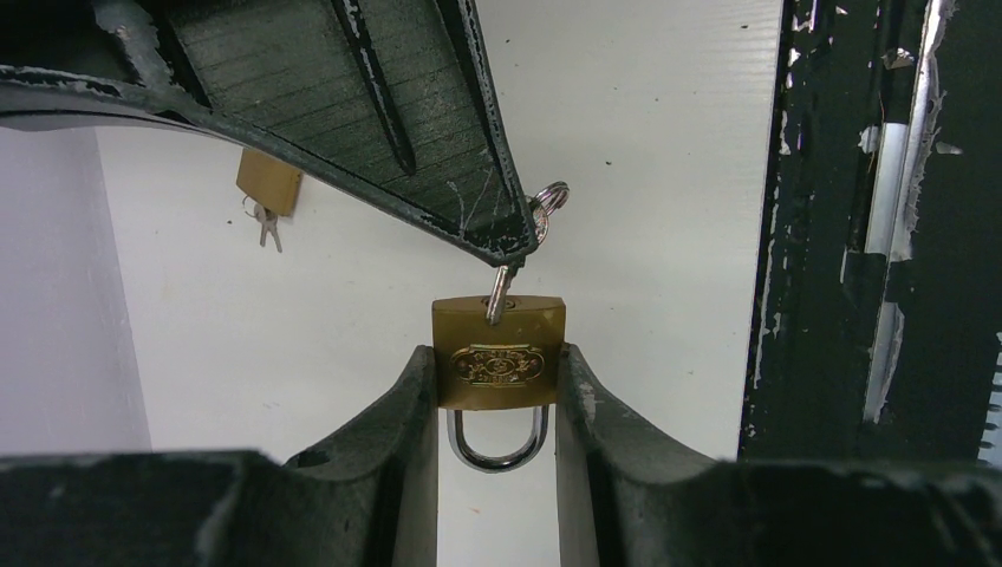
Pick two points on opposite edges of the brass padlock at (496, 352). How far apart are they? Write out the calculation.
Actual span ≈ 3.4 cm
Edges: (435, 354), (559, 351)
Span in the image = √((559 - 435)² + (354 - 351)²) = 124 px
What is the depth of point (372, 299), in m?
0.452
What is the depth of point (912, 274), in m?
0.274
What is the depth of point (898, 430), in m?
0.292
